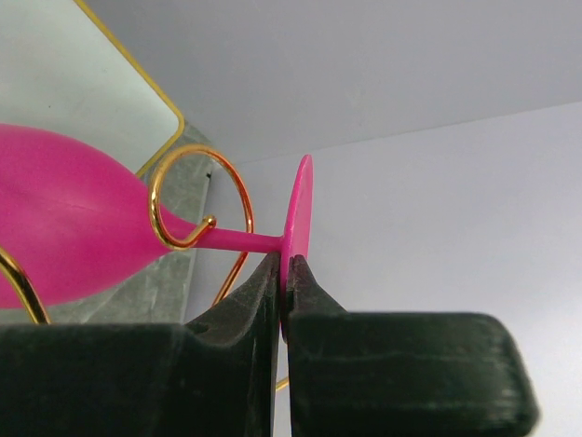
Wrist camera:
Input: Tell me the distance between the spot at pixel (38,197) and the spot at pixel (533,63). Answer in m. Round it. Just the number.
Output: 0.51
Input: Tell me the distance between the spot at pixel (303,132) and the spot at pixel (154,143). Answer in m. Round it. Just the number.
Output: 0.26
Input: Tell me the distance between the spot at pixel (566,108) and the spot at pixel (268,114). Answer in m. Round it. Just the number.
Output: 0.41
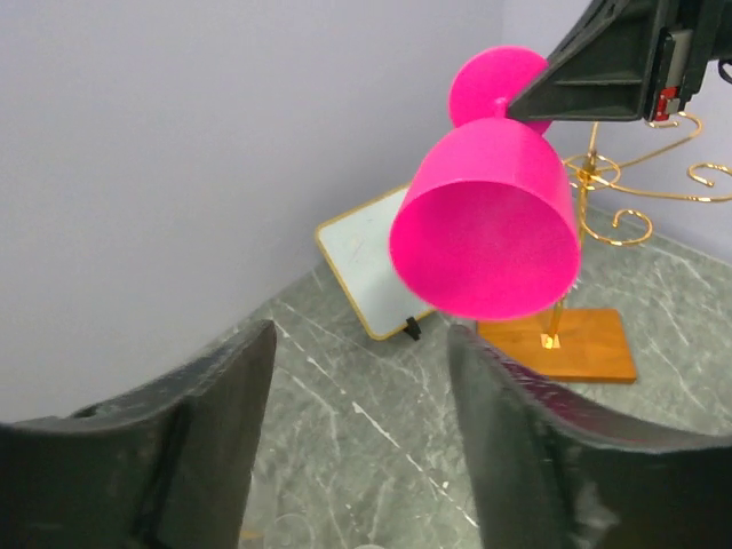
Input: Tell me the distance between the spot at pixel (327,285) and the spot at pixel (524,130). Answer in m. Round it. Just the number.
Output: 0.64
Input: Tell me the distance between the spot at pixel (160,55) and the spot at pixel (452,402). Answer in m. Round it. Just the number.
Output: 0.59
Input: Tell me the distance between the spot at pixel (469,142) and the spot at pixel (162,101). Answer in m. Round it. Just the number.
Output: 0.47
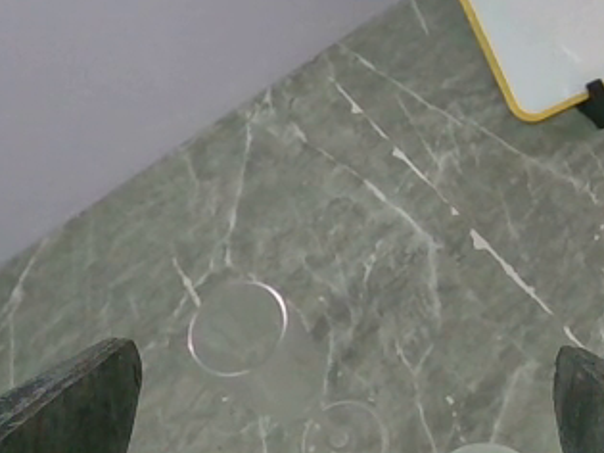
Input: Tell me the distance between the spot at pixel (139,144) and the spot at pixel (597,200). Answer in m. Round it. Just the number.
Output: 0.43
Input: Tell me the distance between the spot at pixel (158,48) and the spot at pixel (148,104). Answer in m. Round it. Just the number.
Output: 0.06
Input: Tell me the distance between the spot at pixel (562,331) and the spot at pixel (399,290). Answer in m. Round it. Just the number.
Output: 0.13
